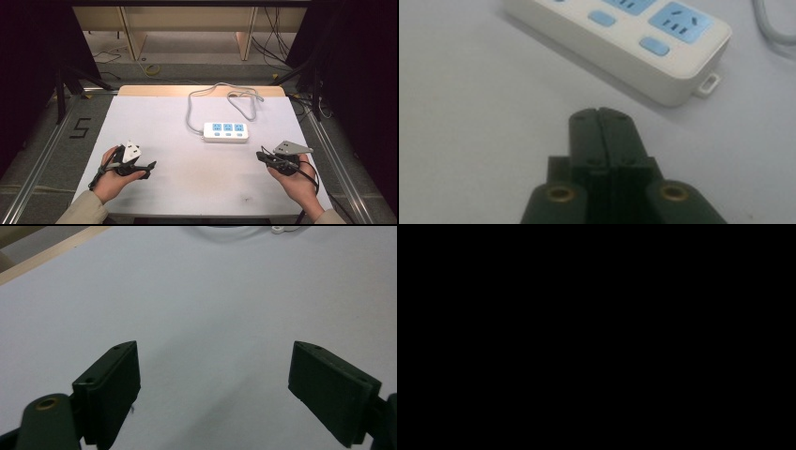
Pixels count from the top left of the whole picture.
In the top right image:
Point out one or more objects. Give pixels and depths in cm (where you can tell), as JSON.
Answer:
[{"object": "cable", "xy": [792, 39]}, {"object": "strip", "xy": [615, 18], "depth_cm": 24.0}]

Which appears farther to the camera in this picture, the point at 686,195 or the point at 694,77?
the point at 694,77

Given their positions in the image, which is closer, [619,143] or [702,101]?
[619,143]

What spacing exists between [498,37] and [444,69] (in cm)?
4.9

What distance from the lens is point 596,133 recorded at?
0.335 feet

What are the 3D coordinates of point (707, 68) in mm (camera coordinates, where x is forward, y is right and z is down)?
(228, 69, -28)

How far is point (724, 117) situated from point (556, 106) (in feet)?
0.359

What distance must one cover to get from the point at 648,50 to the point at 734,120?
0.072 m

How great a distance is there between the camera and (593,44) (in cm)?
23.6

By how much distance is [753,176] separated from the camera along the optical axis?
0.685 feet

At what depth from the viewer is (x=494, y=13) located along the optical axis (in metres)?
0.280

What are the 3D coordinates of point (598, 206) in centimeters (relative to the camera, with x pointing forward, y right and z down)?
(8.2, 0.0, 2.2)

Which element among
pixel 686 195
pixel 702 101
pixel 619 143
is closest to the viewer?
pixel 686 195

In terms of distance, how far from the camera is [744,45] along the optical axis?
0.280 meters

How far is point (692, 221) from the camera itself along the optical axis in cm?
6.5

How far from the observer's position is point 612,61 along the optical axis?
23.6cm

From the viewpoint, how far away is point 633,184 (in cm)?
8.3

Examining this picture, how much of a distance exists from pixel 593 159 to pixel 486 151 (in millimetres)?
132
